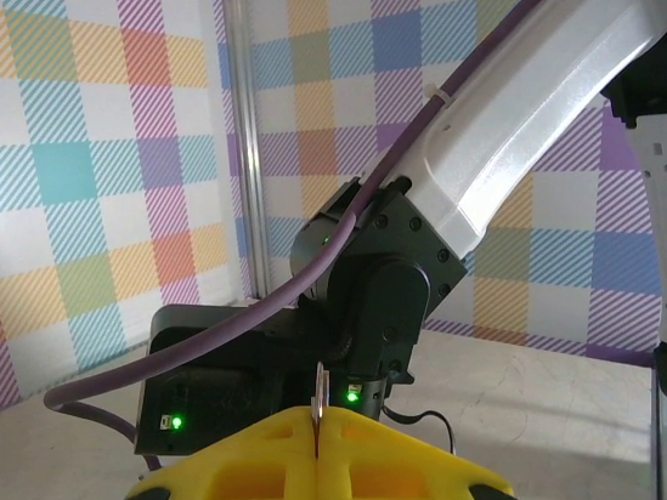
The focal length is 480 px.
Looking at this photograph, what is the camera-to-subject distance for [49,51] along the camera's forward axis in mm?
663

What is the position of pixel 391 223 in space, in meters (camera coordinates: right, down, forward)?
(0.026, -0.012, 0.216)

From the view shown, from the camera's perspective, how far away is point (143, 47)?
0.794 metres

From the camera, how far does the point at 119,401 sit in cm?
61.8

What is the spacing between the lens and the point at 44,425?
0.567m

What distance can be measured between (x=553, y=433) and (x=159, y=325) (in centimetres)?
46.0

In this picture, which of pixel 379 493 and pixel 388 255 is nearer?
pixel 379 493

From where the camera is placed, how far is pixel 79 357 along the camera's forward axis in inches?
28.69

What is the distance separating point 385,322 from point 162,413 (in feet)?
0.343

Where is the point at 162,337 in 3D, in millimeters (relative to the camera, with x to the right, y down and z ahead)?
(-76, 39, 207)

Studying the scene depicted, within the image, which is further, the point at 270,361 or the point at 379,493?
the point at 270,361

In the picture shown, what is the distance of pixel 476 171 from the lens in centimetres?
23.0

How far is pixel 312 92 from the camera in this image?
91.3cm

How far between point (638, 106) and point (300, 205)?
0.726 m

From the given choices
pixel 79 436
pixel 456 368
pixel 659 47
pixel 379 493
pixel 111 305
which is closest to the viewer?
pixel 379 493

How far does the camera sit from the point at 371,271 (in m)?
0.211

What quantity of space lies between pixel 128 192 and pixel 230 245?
0.876 feet

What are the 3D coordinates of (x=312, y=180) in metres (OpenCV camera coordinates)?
(-0.042, -0.140, 0.959)

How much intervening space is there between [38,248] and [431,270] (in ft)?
2.124

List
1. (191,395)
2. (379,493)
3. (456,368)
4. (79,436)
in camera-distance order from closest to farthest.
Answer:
1. (379,493)
2. (191,395)
3. (79,436)
4. (456,368)

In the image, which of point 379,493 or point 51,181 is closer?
point 379,493

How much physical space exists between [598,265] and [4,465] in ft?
2.659

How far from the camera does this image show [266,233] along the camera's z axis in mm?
1044
